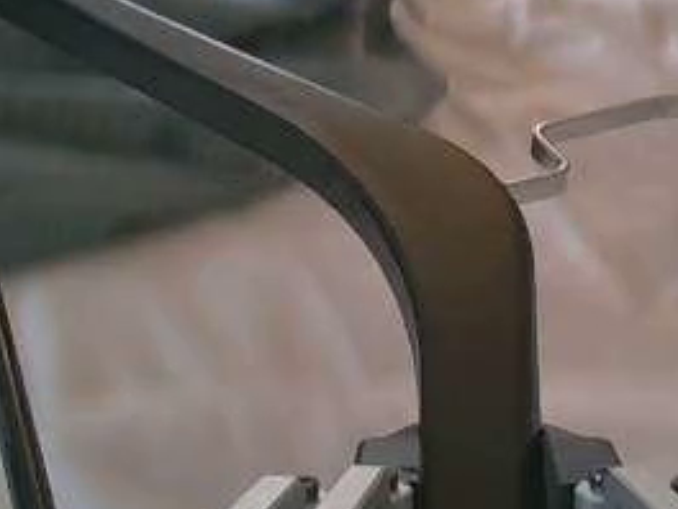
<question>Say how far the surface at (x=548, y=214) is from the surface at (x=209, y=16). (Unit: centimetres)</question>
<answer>~23.7 cm</answer>
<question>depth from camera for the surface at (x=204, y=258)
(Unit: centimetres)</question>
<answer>~49.3 cm</answer>
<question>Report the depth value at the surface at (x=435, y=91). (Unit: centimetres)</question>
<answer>~71.5 cm</answer>
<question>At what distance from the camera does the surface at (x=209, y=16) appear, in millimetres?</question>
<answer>~578 mm</answer>
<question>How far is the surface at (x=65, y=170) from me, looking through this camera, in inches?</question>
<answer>~19.0 in</answer>
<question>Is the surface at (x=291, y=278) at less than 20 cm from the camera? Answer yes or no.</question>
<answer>no</answer>
